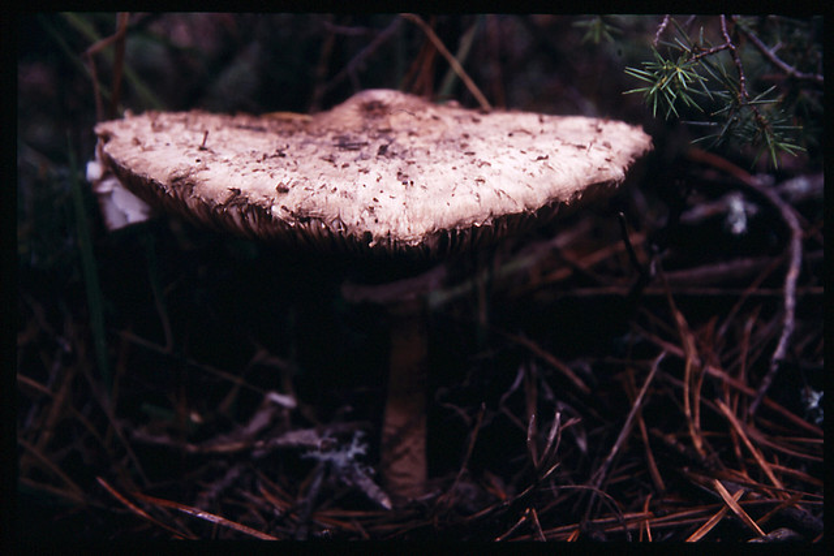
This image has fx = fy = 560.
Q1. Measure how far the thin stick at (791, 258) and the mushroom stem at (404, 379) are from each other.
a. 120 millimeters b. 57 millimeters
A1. a. 120 millimeters

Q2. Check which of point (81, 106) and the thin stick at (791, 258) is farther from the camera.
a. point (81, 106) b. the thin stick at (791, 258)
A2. a. point (81, 106)

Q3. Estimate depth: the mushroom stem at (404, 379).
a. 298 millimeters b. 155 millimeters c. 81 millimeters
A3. b. 155 millimeters

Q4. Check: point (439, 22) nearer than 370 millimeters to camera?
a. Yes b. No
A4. a. Yes

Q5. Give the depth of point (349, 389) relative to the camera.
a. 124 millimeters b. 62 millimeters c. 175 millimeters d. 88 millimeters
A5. c. 175 millimeters

